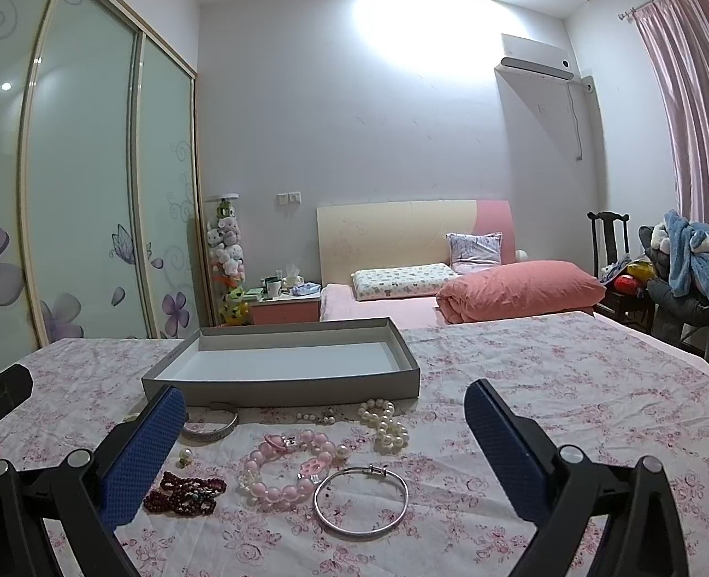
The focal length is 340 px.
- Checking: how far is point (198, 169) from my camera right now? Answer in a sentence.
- That's 221 cm.
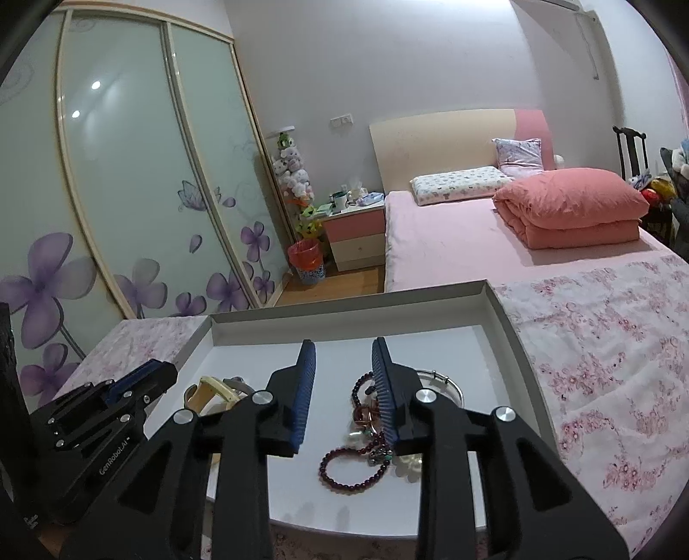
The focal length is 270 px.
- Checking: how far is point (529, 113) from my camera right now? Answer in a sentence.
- That's 137 cm.
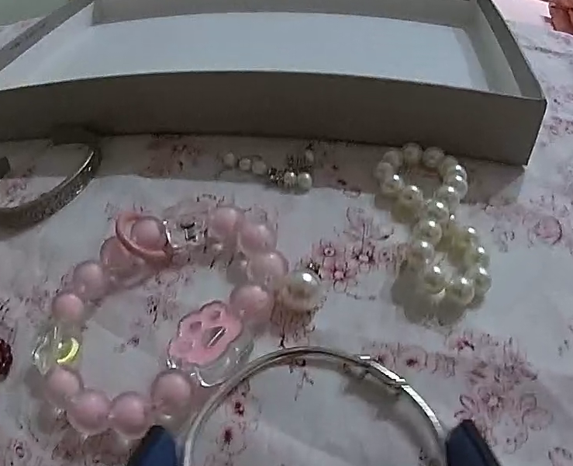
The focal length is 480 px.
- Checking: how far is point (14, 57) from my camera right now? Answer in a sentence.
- That's 29 cm.
